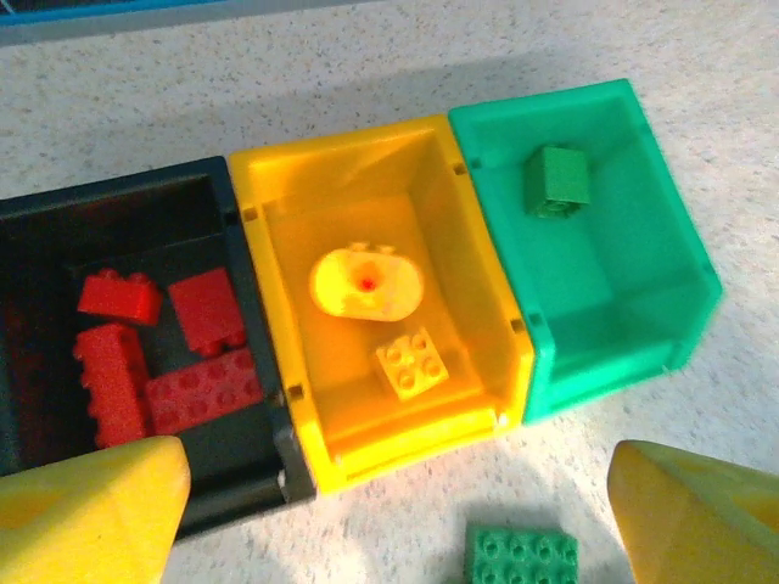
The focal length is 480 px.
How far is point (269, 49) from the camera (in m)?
0.342
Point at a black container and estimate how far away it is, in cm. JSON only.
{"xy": [166, 224], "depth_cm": 26.9}
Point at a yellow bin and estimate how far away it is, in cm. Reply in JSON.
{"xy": [387, 187], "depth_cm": 31.0}
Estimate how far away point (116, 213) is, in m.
0.241
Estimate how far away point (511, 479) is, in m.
0.301
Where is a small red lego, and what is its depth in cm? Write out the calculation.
Pixel: (190, 396)
Edge pixels: (193, 365), (211, 418)
Apparent size = √((211 - 193)² + (418 - 365)²) = 56 px
Physical size ≈ 3.1 cm
Distance from the camera = focal length · physical size / apparent size = 480 · 3.1 / 56 = 26.6 cm
